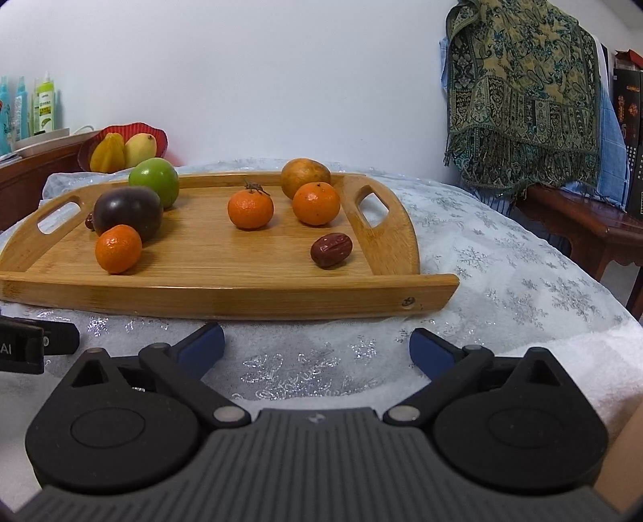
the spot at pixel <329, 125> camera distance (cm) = 69.6
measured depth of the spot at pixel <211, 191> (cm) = 35.2
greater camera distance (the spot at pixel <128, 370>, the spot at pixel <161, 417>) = spot at pixel <128, 370>
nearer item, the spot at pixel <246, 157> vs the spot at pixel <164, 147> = spot at pixel <164, 147>
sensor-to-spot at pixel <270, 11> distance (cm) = 54.9
